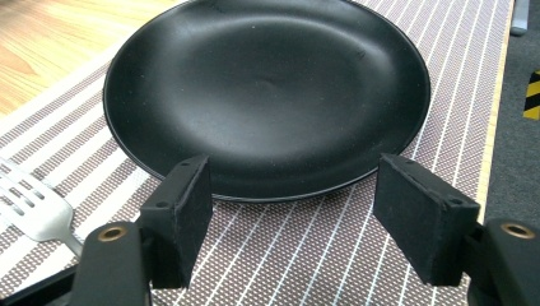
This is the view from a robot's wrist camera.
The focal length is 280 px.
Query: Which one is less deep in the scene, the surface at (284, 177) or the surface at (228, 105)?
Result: The surface at (284, 177).
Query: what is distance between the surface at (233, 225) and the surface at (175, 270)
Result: 8.1 centimeters.
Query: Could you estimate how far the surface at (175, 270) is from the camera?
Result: 7.0 centimeters.
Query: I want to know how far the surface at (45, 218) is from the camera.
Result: 14.9 centimeters.
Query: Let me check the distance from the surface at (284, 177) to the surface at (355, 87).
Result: 9.4 centimeters.
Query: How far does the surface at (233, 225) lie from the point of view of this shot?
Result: 15.0 centimeters.
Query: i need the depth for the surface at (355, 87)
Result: 20.2 centimeters.
